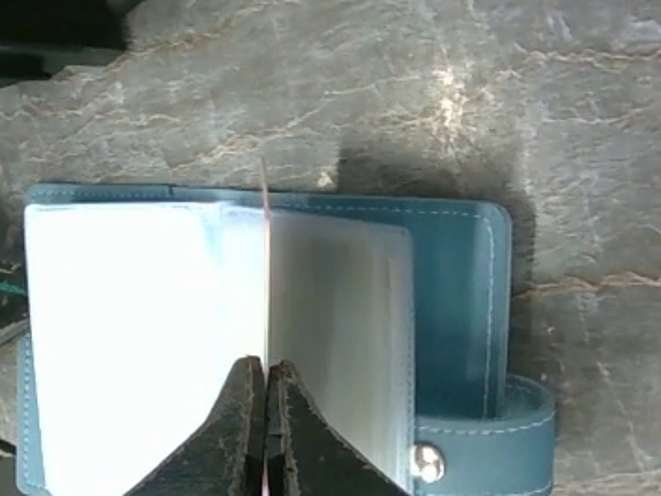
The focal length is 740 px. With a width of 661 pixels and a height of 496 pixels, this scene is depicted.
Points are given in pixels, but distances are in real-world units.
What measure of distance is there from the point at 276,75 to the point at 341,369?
0.262 feet

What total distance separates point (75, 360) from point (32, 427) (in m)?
0.041

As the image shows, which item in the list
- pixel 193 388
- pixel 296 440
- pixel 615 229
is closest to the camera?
pixel 296 440

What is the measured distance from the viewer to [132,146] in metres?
0.222

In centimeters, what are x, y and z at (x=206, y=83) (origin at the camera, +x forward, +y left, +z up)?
(20.6, 3.5, 4.6)

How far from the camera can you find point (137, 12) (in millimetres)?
213

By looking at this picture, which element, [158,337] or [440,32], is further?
[158,337]

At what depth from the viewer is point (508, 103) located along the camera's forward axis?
0.170 meters

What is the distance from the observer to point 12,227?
0.253 m

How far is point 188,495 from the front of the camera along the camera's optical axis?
3.13 inches

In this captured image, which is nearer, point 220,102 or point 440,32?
point 440,32

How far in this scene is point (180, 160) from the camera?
0.704 ft

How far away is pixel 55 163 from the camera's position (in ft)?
0.782

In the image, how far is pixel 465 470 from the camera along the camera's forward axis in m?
0.169

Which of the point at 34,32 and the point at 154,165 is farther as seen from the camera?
the point at 154,165

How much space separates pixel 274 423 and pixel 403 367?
7.3cm

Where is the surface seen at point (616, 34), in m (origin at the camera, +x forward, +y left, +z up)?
(0.158, -0.059, 0.044)

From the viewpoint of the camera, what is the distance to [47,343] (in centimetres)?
22.2

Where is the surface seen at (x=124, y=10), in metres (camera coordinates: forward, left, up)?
(0.211, 0.060, 0.069)

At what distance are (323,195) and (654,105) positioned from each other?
0.079m

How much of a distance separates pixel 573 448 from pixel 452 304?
4.5cm

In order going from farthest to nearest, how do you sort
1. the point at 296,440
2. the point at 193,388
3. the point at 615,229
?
the point at 193,388, the point at 615,229, the point at 296,440
